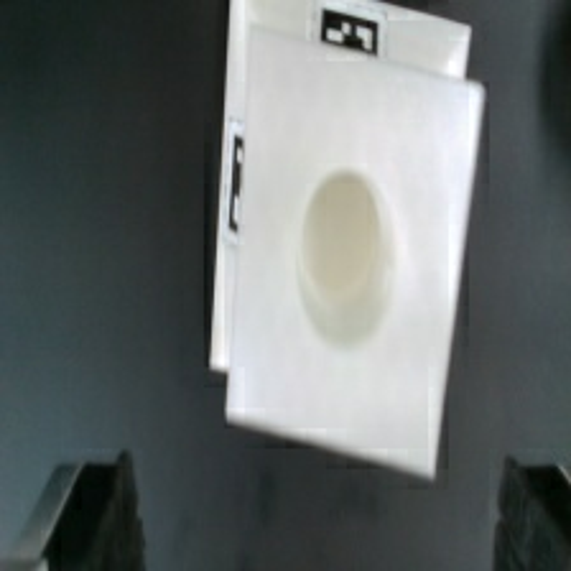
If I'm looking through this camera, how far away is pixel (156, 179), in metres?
around 0.164 metres
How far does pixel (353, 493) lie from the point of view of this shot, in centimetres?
around 17.8 centimetres
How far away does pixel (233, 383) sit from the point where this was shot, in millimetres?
around 105 millimetres
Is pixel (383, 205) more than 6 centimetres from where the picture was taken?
yes
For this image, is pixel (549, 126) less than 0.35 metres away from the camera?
yes
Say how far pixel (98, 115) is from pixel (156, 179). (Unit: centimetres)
around 2.7 centimetres
